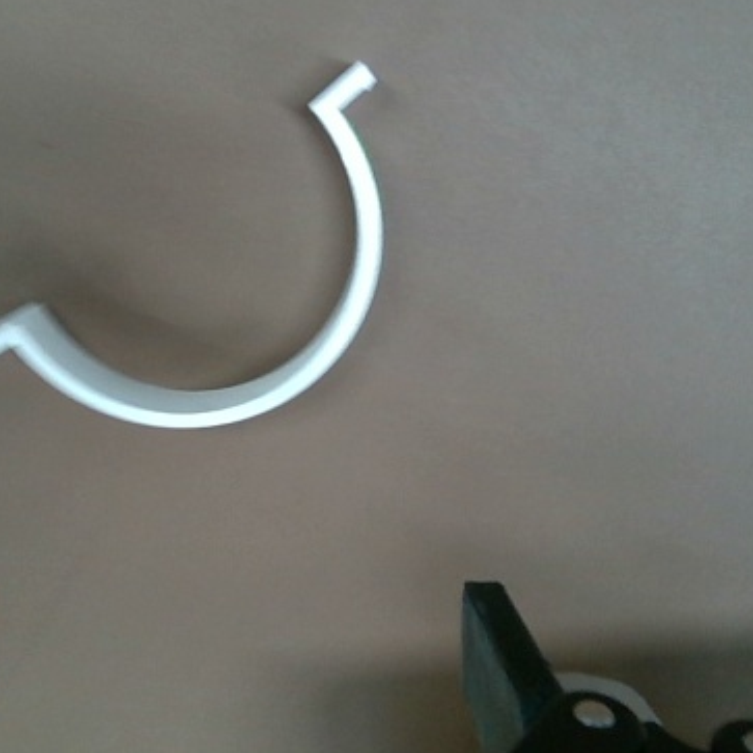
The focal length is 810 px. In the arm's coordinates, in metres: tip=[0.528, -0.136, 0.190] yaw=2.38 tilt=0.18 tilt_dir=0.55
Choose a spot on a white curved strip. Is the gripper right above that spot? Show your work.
White curved strip: pixel (310, 361)
Where the gripper would land: (275, 333)
Gap right in the image ~ 0.015 m
Gap up in the image ~ -0.008 m
Image right, in the arm's axes = (cos(yaw), sin(yaw)) = (cos(2.38), sin(2.38)) = (-0.724, 0.690)
Image up, in the arm's axes = (-sin(yaw), cos(yaw)) = (-0.690, -0.724)
Move = gap right * image right + gap up * image up = 0.015 * (-0.724, 0.690) + (-0.008) * (-0.690, -0.724) = (-0.005, 0.016) m
Target = tip + move = (0.528, -0.136) + (-0.005, 0.016) = (0.523, -0.120) m
Length of the move = sqrt((-0.005)**2 + 0.016**2) = 0.017 m
Lined up (within 0.02 m)? 0.017 < 0.02, so yes
